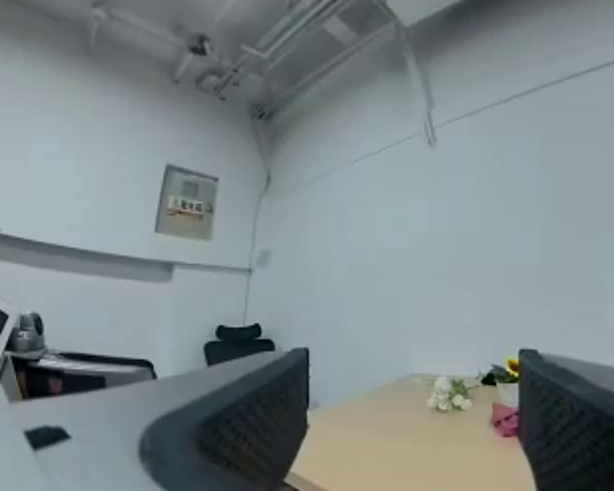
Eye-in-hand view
Question: Give me the depth of the spot at pixel (459, 44). I need it in m. Digits only.
Answer: 1.46

Question: For this image, determine the depth of the spot at pixel (351, 472). I need it in m. Digits only.
Answer: 0.63

Question: Is the spot at pixel (272, 184) more remote from the camera than the spot at pixel (403, 90)? (Y/N)
Answer: Y

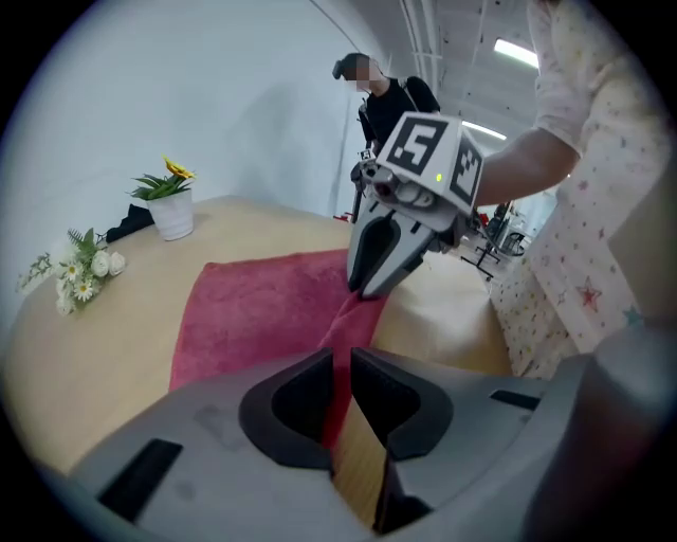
Question: Give me the depth of the spot at pixel (437, 226). I need it in m. Digits only.
Answer: 0.13

Question: For this image, determine the depth of the spot at pixel (251, 270). I need it in m. Digits only.
Answer: 0.20

Question: Is the spot at pixel (244, 166) more remote from the camera than the spot at pixel (319, 168)? (Y/N)
Answer: N

